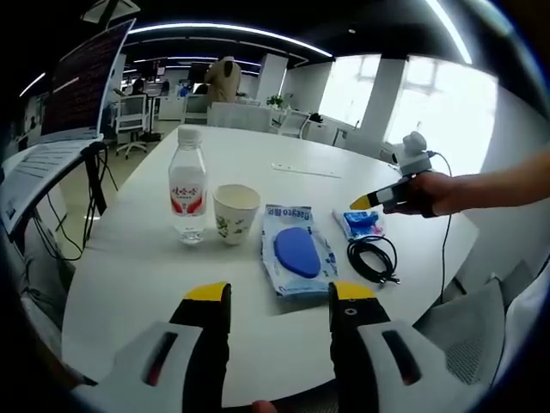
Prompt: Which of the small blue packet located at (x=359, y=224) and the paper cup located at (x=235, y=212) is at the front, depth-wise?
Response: The paper cup.

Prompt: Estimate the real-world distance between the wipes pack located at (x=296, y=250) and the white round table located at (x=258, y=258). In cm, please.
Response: 6.6 cm.

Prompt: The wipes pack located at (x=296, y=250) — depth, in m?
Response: 0.298 m.

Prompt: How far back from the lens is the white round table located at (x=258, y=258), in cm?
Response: 27.8 cm.

